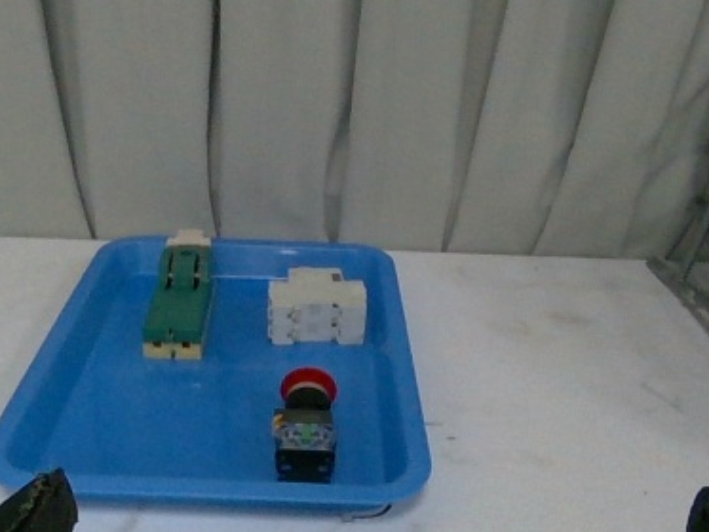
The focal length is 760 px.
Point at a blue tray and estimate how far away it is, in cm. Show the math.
Pixel: (141, 432)
Endpoints: (33, 363), (415, 382)
Size in pixels = sqrt((415 - 33)^2 + (382 - 363)^2) = 382 px
Actual size ≈ 26.1 cm
Depth = focal length * actual size / size in pixels = 760 * 26.1 / 382 = 51.9 cm
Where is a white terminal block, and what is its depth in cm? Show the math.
Pixel: (320, 304)
Endpoints: (268, 306), (365, 306)
Size in pixels = 365 - 268 = 97 px
Actual size ≈ 7.5 cm
Depth = focal length * actual size / size in pixels = 760 * 7.5 / 97 = 58.8 cm
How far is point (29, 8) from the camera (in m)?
0.610
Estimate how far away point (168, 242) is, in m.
0.646
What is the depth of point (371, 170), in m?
0.689
